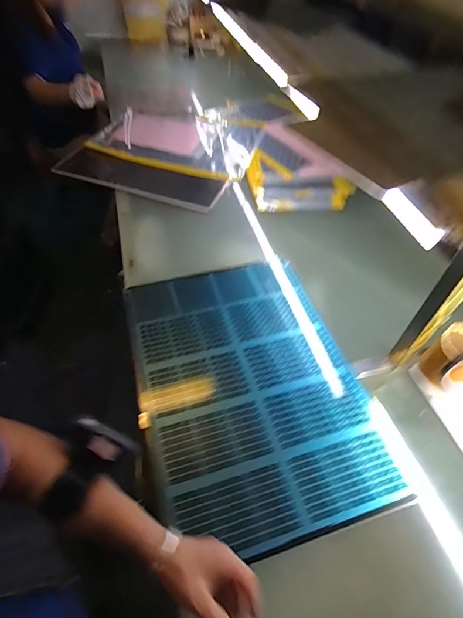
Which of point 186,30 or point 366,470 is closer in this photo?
point 366,470

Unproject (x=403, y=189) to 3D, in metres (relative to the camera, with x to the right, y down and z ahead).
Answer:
(0.249, -0.174, 0.524)

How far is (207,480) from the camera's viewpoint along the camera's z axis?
1.850ft

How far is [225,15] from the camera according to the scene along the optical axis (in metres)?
1.35

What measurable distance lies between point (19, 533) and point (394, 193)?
60.9 centimetres

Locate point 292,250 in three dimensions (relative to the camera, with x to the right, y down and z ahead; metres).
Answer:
(0.184, -0.178, 1.094)

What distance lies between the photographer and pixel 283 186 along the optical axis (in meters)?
1.12

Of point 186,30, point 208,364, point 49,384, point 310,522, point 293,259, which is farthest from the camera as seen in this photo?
point 186,30

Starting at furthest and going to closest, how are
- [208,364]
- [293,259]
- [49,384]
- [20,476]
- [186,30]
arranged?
[186,30], [49,384], [293,259], [208,364], [20,476]

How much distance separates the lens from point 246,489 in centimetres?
55.5

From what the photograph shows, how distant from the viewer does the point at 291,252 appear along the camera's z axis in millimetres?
1097

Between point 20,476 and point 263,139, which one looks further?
point 263,139

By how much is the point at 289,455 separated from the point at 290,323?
0.28m

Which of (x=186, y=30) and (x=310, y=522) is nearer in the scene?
(x=310, y=522)

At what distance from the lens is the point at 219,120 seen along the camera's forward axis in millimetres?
1414

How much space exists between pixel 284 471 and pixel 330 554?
322 mm

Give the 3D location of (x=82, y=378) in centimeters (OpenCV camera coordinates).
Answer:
(-53.5, 24.9, 129.5)

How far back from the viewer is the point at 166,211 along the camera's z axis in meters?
1.06

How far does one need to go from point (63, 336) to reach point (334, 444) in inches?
39.73

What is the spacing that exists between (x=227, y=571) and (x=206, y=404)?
285 mm

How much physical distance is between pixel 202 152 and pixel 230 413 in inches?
35.77

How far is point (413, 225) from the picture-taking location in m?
0.54

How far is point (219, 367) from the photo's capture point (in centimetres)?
69.5
